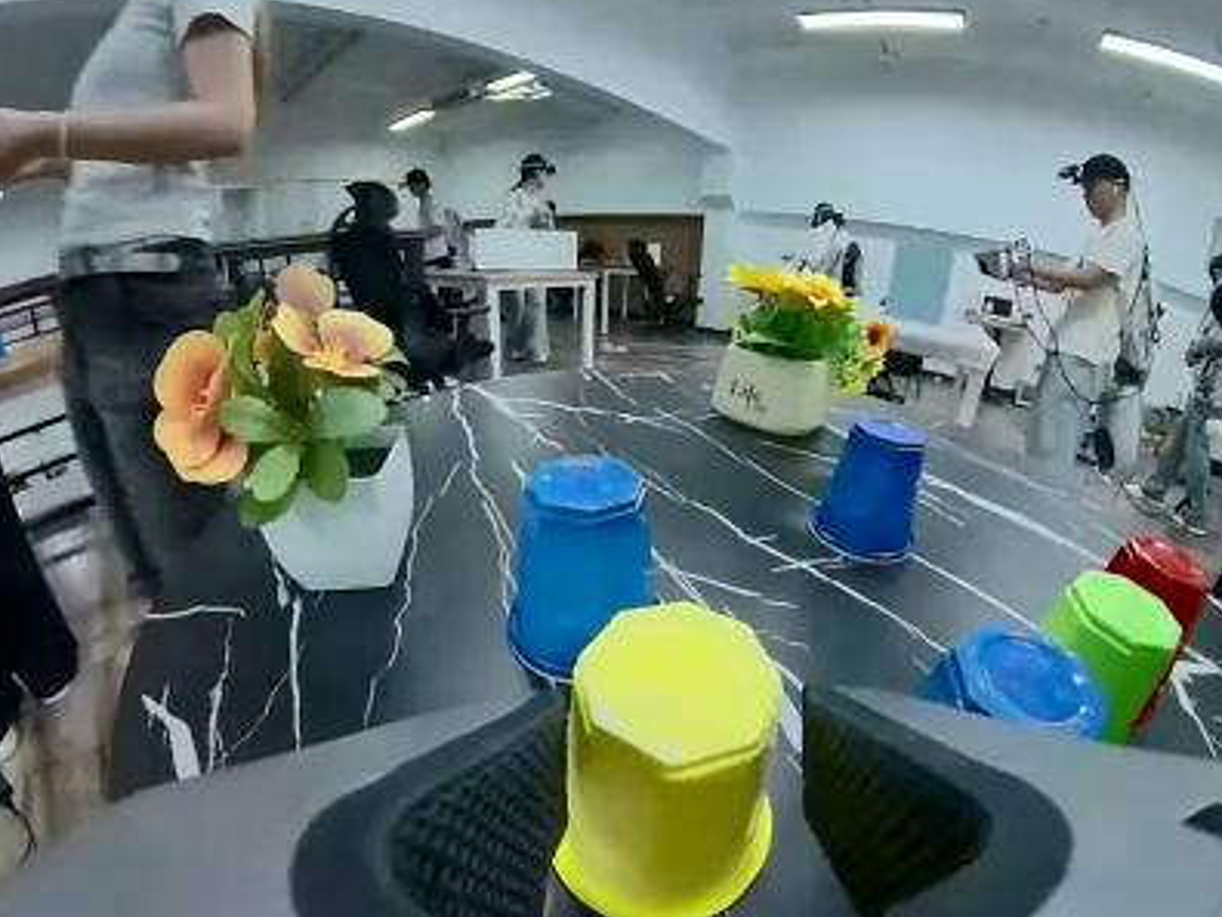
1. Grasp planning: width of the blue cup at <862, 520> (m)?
Approximately 0.055 m.
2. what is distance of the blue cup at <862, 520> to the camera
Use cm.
Approximately 28.3 cm.
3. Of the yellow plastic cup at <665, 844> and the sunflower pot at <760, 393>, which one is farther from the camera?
The sunflower pot.
